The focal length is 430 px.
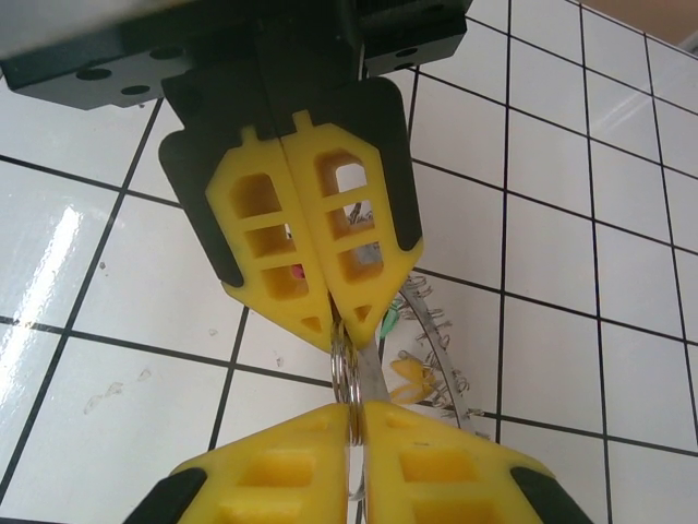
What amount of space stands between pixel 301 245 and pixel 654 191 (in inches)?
19.63

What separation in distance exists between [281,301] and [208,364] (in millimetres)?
188

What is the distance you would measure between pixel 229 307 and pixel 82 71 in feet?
0.716

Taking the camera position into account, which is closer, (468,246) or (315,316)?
(315,316)

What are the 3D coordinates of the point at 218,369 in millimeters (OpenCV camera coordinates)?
(-84, 66, 276)

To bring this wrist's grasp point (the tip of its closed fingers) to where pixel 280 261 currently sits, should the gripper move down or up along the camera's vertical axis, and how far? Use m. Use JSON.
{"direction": "up", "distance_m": 0.036}

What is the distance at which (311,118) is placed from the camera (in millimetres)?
88

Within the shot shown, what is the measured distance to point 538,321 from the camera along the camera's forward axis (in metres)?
0.361

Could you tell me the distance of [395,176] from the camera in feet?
0.309

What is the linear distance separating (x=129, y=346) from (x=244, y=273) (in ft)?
0.654

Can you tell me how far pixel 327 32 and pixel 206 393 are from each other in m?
0.242

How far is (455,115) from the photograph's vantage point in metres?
0.407

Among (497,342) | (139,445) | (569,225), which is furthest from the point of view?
(569,225)

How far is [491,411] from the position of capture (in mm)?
323

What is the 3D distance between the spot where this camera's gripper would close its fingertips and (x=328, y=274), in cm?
3.6

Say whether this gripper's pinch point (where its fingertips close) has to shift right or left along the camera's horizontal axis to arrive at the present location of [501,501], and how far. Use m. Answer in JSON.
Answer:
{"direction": "right", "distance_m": 0.018}

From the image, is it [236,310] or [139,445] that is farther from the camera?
[236,310]

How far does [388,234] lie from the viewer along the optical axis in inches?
3.98

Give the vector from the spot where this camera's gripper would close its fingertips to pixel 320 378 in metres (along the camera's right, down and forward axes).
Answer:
(-0.022, 0.042, 0.201)

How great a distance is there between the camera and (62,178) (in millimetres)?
284

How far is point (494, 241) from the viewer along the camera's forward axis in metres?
0.374

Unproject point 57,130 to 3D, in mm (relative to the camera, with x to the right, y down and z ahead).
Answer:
(-201, -94, 293)

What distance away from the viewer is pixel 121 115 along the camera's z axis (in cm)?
31.0

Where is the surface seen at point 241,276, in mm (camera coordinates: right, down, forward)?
(-26, 3, 107)

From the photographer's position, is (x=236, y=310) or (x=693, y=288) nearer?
(x=236, y=310)

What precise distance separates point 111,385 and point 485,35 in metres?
0.473

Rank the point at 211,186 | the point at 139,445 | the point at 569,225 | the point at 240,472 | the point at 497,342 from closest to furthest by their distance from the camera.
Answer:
the point at 240,472
the point at 211,186
the point at 139,445
the point at 497,342
the point at 569,225
